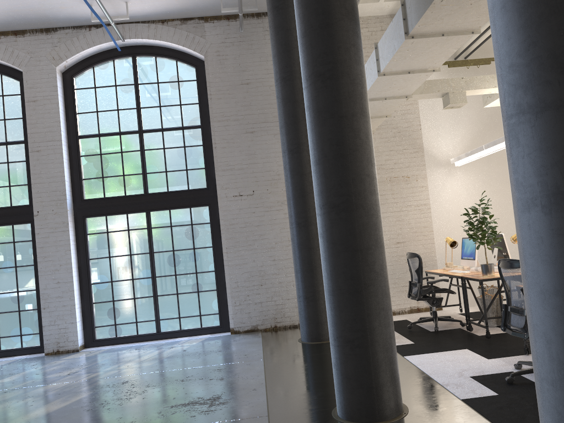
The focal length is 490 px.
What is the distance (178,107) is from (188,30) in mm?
1306

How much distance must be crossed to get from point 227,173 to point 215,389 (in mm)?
4111

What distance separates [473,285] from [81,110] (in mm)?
7428

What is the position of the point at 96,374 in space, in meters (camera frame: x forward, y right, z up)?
(6.24, -2.37, -1.98)

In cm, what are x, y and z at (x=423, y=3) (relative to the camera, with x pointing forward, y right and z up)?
(361, 104, 159)

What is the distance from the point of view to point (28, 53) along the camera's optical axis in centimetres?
818

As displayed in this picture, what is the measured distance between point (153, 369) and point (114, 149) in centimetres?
409

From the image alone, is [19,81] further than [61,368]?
Yes

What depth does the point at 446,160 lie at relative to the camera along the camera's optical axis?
27.8ft

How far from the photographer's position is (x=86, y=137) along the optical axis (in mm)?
8463

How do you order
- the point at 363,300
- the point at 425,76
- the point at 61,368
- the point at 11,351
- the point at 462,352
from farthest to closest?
the point at 11,351 → the point at 61,368 → the point at 462,352 → the point at 425,76 → the point at 363,300

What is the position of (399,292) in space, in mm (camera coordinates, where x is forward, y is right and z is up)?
(8314, 1992, -1255)

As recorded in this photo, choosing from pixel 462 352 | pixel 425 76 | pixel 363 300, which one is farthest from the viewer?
pixel 462 352

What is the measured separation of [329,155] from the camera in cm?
383

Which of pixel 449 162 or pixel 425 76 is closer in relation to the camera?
pixel 425 76

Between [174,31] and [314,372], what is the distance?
20.1ft

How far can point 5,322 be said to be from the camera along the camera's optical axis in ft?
27.0

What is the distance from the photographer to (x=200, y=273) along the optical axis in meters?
8.47

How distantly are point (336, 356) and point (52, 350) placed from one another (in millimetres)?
5926

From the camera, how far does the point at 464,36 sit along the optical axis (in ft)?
13.5

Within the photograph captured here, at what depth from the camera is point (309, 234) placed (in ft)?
22.5

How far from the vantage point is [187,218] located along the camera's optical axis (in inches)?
335
